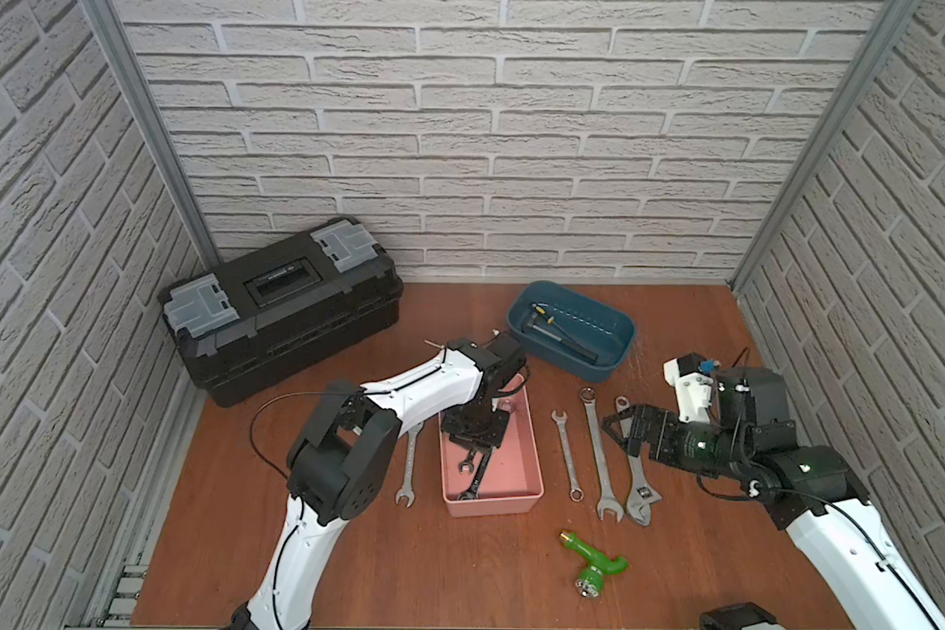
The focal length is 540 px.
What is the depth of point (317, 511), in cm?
58.4
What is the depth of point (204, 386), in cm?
92.7
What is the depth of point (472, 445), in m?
0.869
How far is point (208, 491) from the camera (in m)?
0.919
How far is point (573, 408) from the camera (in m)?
1.021
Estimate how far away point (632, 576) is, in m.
0.840
